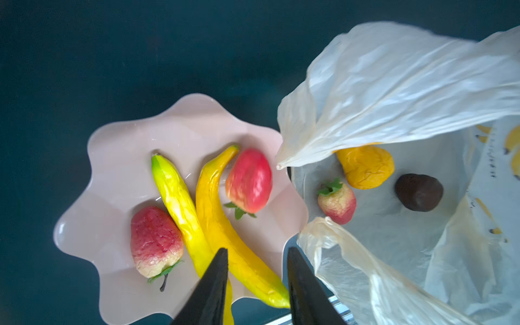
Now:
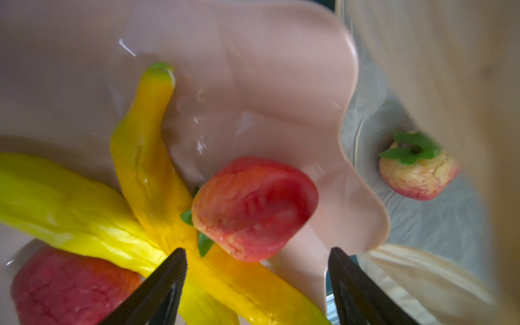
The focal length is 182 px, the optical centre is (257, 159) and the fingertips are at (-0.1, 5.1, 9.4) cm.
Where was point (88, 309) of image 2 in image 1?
[165, 238]
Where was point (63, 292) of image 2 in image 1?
[156, 227]
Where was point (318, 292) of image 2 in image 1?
[279, 265]
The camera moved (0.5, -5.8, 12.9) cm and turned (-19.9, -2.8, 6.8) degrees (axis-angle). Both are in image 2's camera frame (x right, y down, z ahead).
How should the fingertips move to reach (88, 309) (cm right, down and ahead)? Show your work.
Match in image 1: (165, 238)
Lens distortion: small
Without the rotation = (165, 238) rotated by (19.9, 2.8, -6.8) degrees = (189, 178)
Shift in y = 178 - 309 = -131 px
Pixels from centre = 178 - 159 = 19 px
Depth = (focal length * move down - pixels from centre * move ahead) / shift = (182 * (-5.8) - 19 * 12.9) / (-131) = (-1055.6 - 245.1) / (-131) = -1300.7 / (-131) = 9.9 cm
Right of the camera: about -9.2 cm
Down from the camera: about 7.7 cm
Offset = (right, down, depth) - fingertips = (-9.2, 7.7, 9.9) - (-0.1, 5.1, 9.4) = (-9.1, 2.6, 0.5) cm
Would closing now pinch that exact spot? no
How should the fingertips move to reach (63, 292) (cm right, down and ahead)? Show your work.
Match in image 1: (156, 227)
Lens distortion: small
Without the rotation = (156, 227) rotated by (19.9, 2.8, -6.8) degrees = (178, 170)
Shift in y = 170 - 292 = -122 px
Pixels from centre = 170 - 159 = 11 px
Depth = (focal length * move down - pixels from centre * move ahead) / shift = (182 * (-5.8) - 11 * 12.9) / (-122) = (-1055.6 - 141.9) / (-122) = -1197.5 / (-122) = 9.8 cm
Right of the camera: about -10.5 cm
Down from the camera: about 6.8 cm
Offset = (right, down, depth) - fingertips = (-10.5, 6.8, 9.8) - (-0.1, 5.1, 9.4) = (-10.4, 1.7, 0.4) cm
Would closing now pinch that exact spot? no
